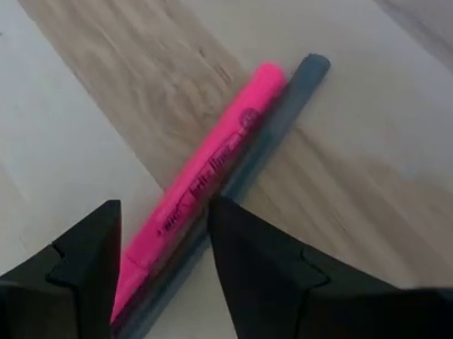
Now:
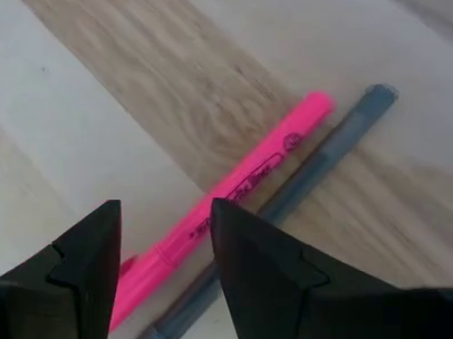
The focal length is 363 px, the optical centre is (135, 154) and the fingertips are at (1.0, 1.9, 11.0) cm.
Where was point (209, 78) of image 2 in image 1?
[170, 58]
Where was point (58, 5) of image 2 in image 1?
out of view
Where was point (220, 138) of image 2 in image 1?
[174, 119]
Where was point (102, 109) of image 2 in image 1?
[56, 81]
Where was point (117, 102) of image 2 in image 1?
[74, 74]
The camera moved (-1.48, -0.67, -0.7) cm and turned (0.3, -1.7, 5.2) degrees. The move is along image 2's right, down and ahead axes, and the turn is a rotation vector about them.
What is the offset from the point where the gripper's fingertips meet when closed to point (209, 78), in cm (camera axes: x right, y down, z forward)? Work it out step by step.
Same point in image 1: (170, 58)
Lens distortion: small
Corrected for the turn = (170, 58) rotated by (-0.3, 1.7, -5.2) degrees = (172, 56)
Parallax in x = 172 - 209 = -37 px
Pixels from centre = 172 - 135 = 37 px
Depth = (focal length × move right - pixels from centre × move ahead) / parallax = (363 × (-1.48) - 37 × (-0.7)) / (-37) = (-537.24 - (-25.9)) / (-37) = -511.34 / (-37) = 13.8 cm
Right of the camera = (x - centre x) × depth / focal length = (209 - 135) × 13.8 / 363 = 2.8 cm
Down from the camera = (y - centre y) × depth / focal length = (78 - 154) × 13.8 / 363 = -2.9 cm
Offset = (right, down, depth) - fingertips = (2.8, -2.9, 13.8) - (1.0, 1.9, 11.0) = (1.8, -4.8, 2.8) cm
If I closed now, would that point be between the fingertips? no
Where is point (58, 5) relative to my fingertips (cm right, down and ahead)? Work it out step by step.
Same point in image 1: out of view, so can't triangulate
Depth ≈ 15.4 cm
Right of the camera = (x - centre x) × depth / focal length = (58 - 135) × 15.4 / 363 = -3.3 cm
Down from the camera = (y - centre y) × depth / focal length = (5 - 154) × 15.4 / 363 = -6.3 cm
Offset = (right, down, depth) - fingertips = (-3.3, -6.3, 15.4) - (1.0, 1.9, 11.0) = (-4.3, -8.2, 4.4) cm
If I closed now, would that point be between the fingertips? no
